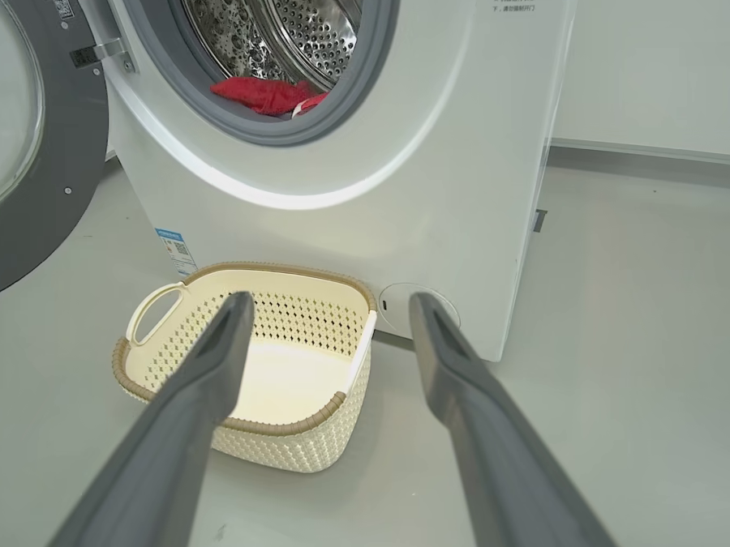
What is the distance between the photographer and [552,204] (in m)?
0.931

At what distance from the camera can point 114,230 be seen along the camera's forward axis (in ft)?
3.297

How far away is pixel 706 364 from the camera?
58.1 centimetres

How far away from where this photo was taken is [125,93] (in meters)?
0.519

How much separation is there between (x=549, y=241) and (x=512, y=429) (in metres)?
0.828

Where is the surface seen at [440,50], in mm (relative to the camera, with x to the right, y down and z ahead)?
(64, -195, 369)

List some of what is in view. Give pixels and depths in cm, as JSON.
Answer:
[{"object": "floor", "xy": [648, 342], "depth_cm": 61.8}, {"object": "steel perforated drum", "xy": [299, 17], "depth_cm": 68.4}, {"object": "white washing machine", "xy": [364, 212], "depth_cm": 48.8}, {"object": "cream basket", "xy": [303, 454], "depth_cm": 44.1}, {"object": "grey seal", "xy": [376, 74], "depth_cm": 40.1}]

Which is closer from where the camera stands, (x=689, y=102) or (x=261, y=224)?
(x=261, y=224)

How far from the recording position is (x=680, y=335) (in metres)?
0.625

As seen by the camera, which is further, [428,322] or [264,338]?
[264,338]

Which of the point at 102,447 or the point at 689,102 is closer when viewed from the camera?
the point at 102,447

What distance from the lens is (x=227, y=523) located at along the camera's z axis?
429 millimetres

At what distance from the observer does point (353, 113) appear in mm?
433

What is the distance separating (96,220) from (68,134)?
73.7 centimetres

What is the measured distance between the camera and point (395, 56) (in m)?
0.386

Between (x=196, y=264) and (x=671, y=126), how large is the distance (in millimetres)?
971

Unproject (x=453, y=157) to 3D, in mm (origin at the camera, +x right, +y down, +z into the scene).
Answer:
(84, -112, 408)

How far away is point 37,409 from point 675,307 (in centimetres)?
102.6
